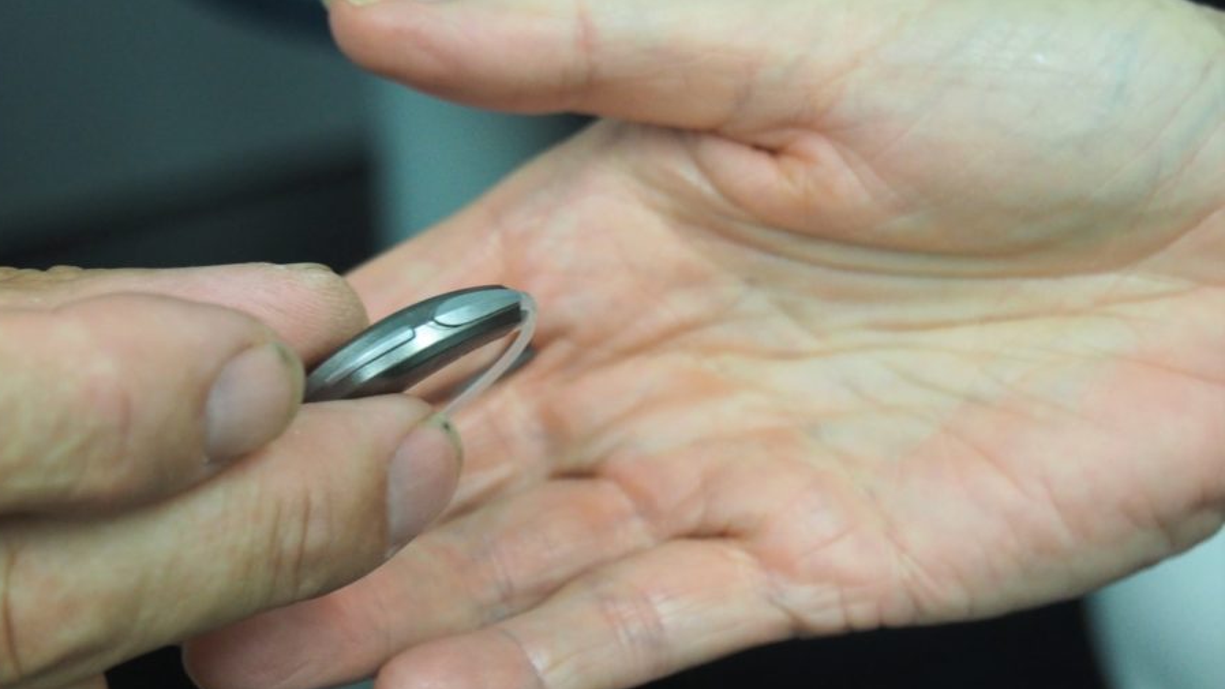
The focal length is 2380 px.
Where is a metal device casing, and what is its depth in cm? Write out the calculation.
Pixel: (418, 341)
Opposite edges: (303, 394), (527, 298)
Size in pixels = √((527 − 303)² + (394 − 298)²) = 244 px
Real size ≈ 2.4 cm
Depth = focal length × real size ÷ size in pixels = 2380 × 2.4 ÷ 244 = 23.4 cm
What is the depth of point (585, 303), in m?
0.29
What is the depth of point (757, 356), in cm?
29.2
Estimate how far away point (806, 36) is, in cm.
27.4
